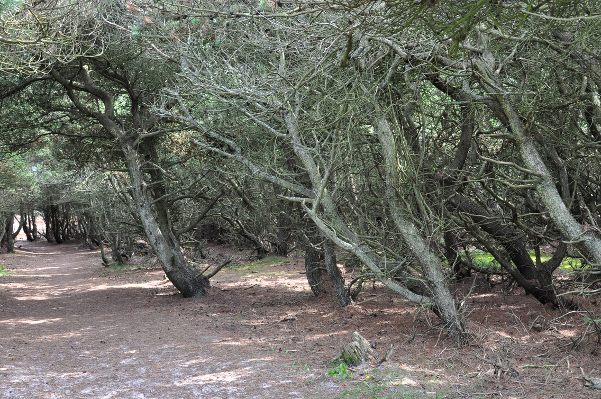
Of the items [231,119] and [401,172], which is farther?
[231,119]

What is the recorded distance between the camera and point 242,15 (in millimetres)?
6395

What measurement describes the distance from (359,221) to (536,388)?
3.46 m

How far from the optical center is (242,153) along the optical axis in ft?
32.3

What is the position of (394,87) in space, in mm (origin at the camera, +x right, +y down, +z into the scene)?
(1235, -1461, 7217)

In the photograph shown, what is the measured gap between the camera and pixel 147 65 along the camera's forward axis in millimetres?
11173

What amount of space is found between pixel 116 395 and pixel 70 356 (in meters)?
2.54

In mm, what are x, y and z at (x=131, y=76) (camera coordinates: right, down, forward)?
(-3569, -2611, 11984)

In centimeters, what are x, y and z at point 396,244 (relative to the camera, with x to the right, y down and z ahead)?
(151, 71, 876)

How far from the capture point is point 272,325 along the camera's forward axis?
31.2 ft

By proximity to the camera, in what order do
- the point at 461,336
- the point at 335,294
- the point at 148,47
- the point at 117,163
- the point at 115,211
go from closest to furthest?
the point at 461,336
the point at 148,47
the point at 335,294
the point at 117,163
the point at 115,211

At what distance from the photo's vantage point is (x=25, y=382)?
655cm

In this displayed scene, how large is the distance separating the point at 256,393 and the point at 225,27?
4959 mm

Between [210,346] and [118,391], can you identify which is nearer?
[118,391]

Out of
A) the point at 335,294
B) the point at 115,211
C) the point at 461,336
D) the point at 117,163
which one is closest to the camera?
the point at 461,336

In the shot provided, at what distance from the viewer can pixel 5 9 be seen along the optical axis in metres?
4.18

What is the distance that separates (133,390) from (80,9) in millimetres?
5468

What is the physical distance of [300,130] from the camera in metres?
8.12

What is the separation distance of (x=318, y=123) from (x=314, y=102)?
0.43m

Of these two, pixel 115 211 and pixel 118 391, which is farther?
pixel 115 211

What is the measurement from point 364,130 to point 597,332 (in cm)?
408

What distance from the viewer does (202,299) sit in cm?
1249

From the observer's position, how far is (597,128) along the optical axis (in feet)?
25.8
